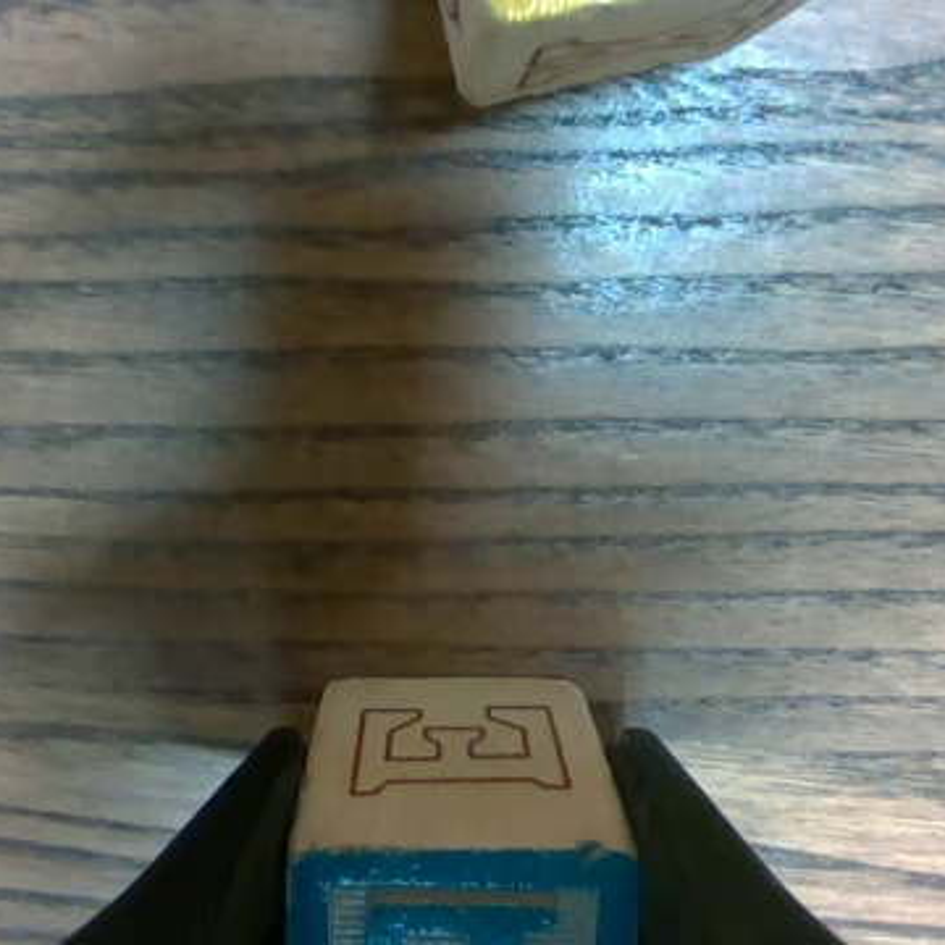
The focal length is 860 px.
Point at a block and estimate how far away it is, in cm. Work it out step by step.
Pixel: (463, 843)
Opposite edges: (300, 811), (620, 811)
Size in pixels = 620 - 300 = 320 px
Real size: about 2.9 cm
Distance from the camera = focal length * real size / size in pixels = 860 * 2.9 / 320 = 7.8 cm
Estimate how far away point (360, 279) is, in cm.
9.1
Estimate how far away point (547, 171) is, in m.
0.089
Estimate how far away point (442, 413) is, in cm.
9.5
